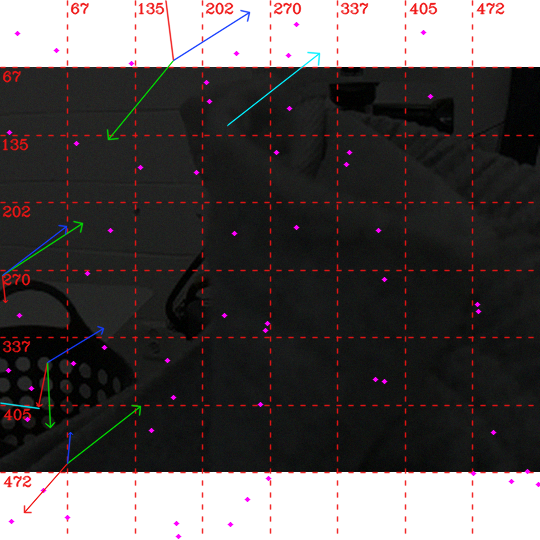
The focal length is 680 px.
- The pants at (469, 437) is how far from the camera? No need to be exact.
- 0.07 meters.
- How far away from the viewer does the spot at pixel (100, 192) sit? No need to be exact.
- 1.80 meters.
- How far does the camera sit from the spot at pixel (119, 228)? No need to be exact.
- 1.81 meters.
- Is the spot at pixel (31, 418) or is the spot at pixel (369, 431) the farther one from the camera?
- The spot at pixel (31, 418).
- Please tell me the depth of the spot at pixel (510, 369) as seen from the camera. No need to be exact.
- 0.07 meters.
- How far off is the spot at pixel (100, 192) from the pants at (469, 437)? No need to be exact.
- 1.81 meters.
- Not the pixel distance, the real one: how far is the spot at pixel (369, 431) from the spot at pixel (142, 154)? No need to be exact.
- 1.75 meters.
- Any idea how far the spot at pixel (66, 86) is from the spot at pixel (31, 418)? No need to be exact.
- 1.33 meters.
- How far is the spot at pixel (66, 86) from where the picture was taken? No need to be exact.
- 1.74 meters.
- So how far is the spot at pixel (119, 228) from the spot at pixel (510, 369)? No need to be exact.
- 1.80 meters.
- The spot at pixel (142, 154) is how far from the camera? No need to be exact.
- 1.75 meters.
